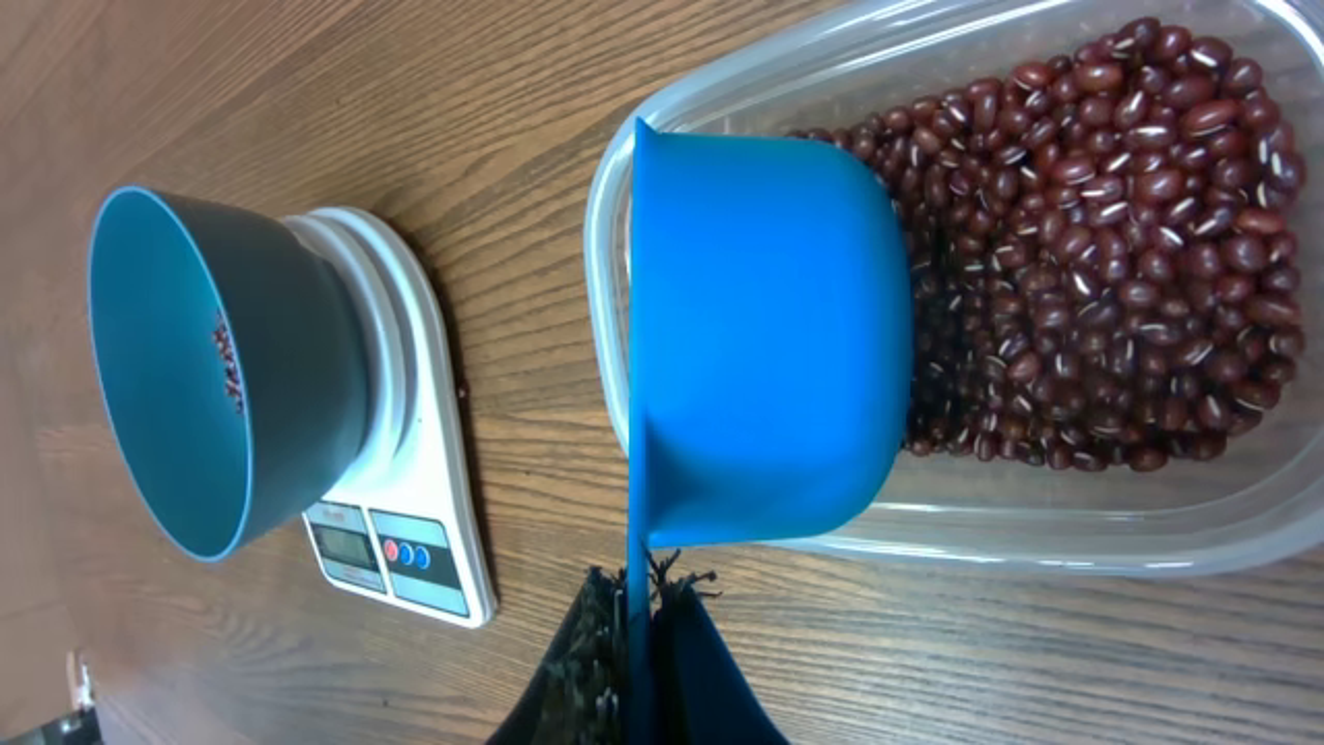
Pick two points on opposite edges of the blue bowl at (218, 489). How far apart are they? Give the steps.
Physical size ~ 13.9 cm
Edges: (190, 200), (273, 529)
Apparent size = sqrt((273 - 190)**2 + (529 - 200)**2) = 339 px
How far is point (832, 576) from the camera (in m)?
0.237
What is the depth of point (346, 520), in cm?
38.7
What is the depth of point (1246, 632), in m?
0.172
